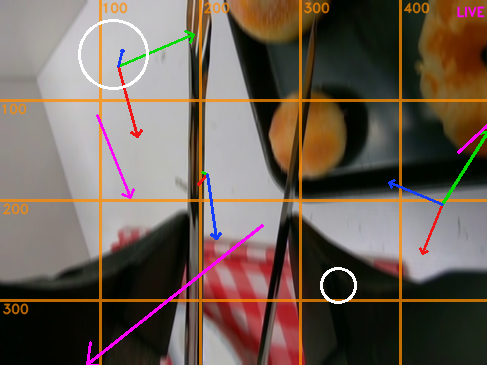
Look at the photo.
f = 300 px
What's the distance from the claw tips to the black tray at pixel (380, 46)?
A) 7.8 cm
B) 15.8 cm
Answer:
B
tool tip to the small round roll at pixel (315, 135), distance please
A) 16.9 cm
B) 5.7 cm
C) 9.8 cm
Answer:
C
